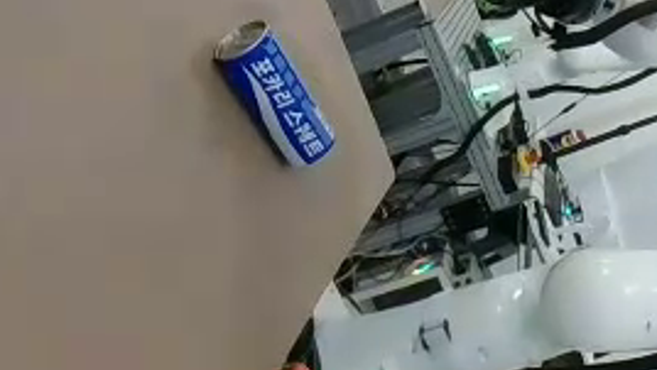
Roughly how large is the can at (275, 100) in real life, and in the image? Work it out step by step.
Physical size ≈ 13.9 cm
Edges: (234, 30), (313, 162)
Apparent size = √((313 − 234)² + (162 − 30)²) = 154 px
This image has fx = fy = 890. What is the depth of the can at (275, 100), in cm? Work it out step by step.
Distance = focal length × physical size / apparent size = 890 × 13.9 / 154 = 80.3 cm
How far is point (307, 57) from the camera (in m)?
0.932
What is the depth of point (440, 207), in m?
3.005
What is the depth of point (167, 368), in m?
0.540
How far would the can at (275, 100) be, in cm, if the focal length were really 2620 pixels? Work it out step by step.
Distance = focal length × physical size / apparent size = 2620 × 13.9 / 154 = 236.5 cm
